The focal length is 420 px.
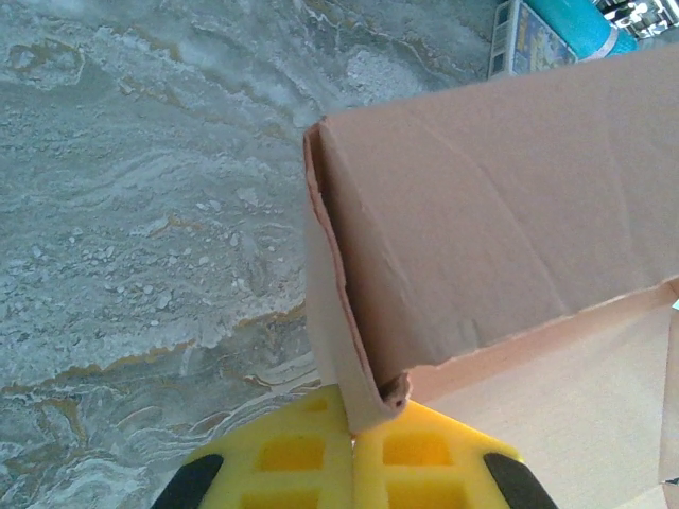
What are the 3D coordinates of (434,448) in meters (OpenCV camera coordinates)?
(0.015, 0.032, 0.069)

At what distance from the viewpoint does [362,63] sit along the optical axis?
22.7 cm

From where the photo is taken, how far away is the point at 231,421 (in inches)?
7.13

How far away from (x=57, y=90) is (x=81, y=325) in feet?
0.274

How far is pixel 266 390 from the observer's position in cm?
19.1

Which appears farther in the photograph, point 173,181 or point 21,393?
point 173,181

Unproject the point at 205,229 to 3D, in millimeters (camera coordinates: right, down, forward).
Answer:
(-59, -11, 175)

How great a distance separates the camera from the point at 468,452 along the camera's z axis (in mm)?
63

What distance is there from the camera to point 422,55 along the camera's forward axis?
0.255m

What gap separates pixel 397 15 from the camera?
0.796 ft

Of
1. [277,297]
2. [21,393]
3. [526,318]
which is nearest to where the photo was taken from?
[526,318]

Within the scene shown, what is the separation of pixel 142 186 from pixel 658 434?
0.799 feet

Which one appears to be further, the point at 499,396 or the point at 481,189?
the point at 499,396

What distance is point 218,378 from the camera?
0.583ft

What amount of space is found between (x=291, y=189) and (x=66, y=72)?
0.097m

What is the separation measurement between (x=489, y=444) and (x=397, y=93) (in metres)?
0.216

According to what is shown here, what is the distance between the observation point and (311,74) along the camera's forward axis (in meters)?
0.207
